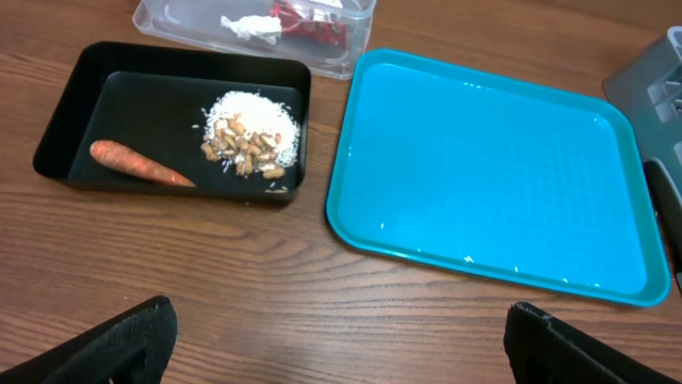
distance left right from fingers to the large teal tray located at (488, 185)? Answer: Right 18.8 centimetres
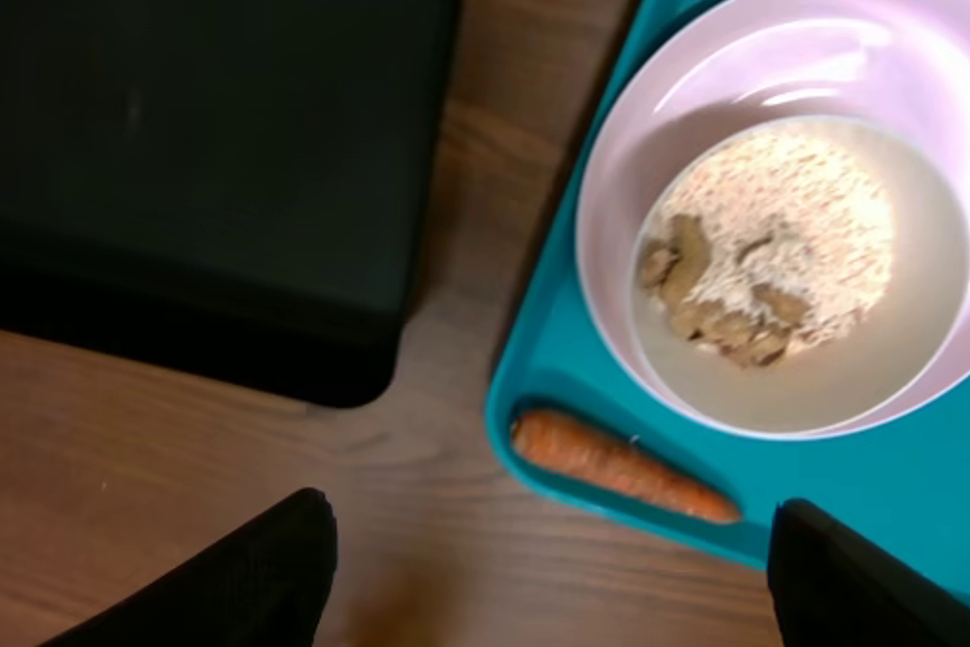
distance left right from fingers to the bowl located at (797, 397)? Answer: Right 10.0 centimetres
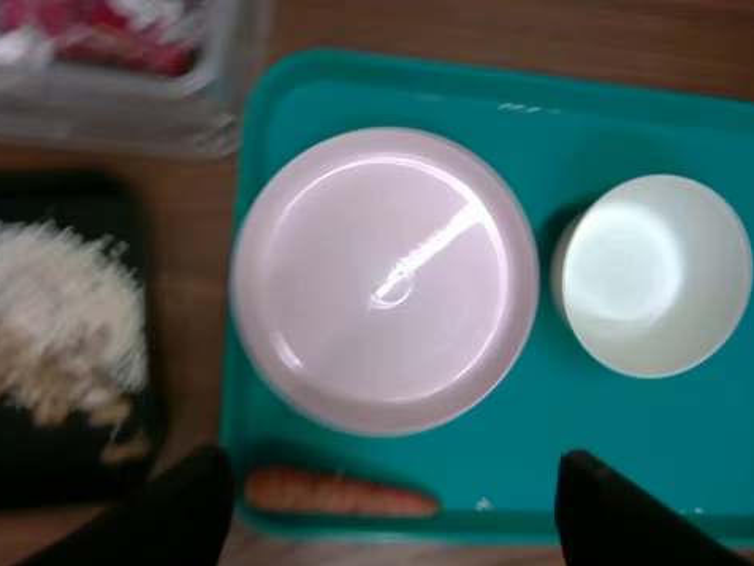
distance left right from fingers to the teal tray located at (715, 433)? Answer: Right 22.7 centimetres
